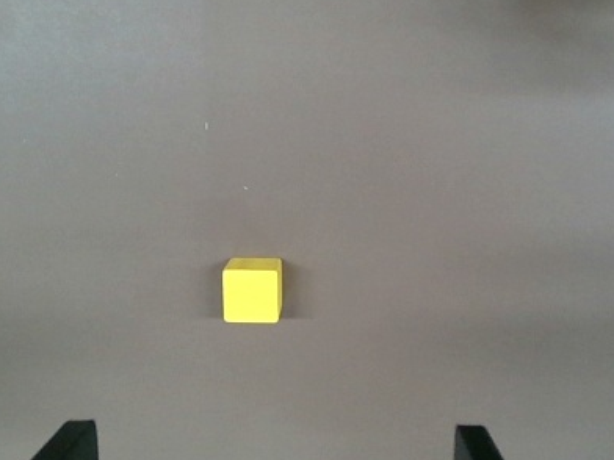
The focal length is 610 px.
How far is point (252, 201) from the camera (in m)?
0.579
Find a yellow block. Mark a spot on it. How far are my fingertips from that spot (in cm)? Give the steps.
Where the fingertips would meet: pixel (281, 440), depth ≈ 16.4 cm
Yellow block: pixel (252, 280), depth ≈ 54.1 cm
Ahead = object depth - fingertip depth = 54.1 - 16.4 = 37.7 cm
Right of the fingertips ≈ -5.1 cm
Down from the fingertips ≈ -0.5 cm
Straight-line distance = √(ahead² + right² + down²) = √(37.7² + (-5.1)² + (-0.5)²) = 38.0 cm
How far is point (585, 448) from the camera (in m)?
0.623
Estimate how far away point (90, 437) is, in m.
0.145
